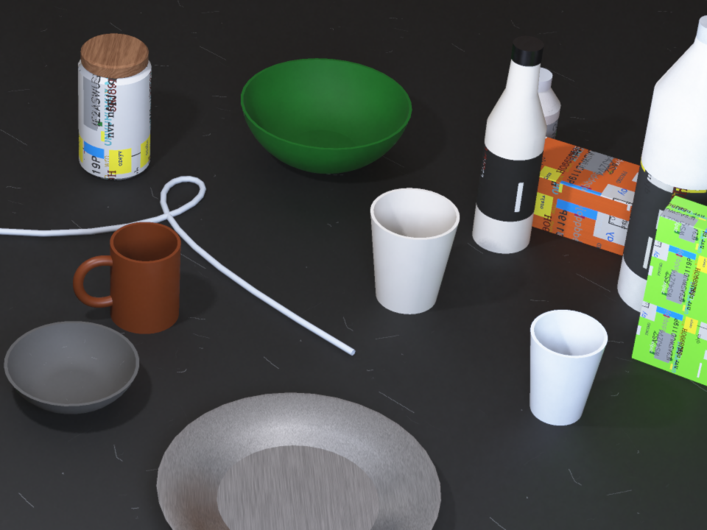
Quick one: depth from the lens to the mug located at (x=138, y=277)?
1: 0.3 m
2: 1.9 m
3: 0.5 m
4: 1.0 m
2

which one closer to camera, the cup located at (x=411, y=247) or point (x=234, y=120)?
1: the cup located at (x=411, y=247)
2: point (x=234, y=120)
1

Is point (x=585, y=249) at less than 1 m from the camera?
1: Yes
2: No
2

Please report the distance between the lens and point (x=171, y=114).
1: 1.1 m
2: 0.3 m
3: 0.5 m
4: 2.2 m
4

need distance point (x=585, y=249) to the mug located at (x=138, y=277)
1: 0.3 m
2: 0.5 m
2

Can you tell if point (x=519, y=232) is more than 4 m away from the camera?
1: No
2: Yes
1

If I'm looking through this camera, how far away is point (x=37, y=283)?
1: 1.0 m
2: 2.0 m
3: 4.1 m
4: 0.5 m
2

